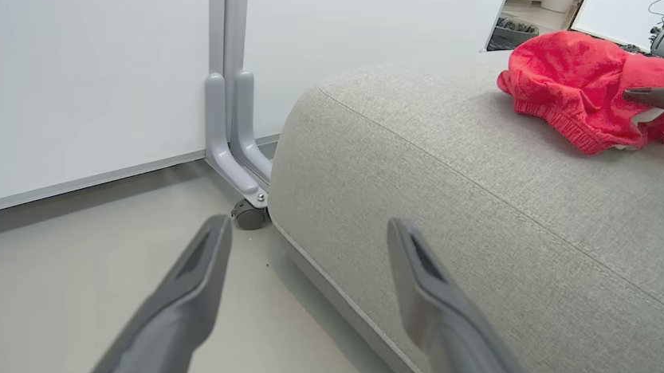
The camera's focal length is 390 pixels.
In three-dimensional space, how far apart are the spot at pixel <203, 91> and the spot at pixel <476, 284> (meters)?
0.586

What is the depth value of the spot at pixel <473, 335> (meters)?
0.074

How far into the scene is the spot at pixel <32, 229>, counting from the camera (meters)?
0.622

How far is the spot at pixel <610, 83> from me, looking through this camera (meters)?
0.395

As seen in the photo, which lies farther from the camera: the spot at pixel <93, 44> or the spot at pixel <476, 284>?
spot at pixel <93, 44>

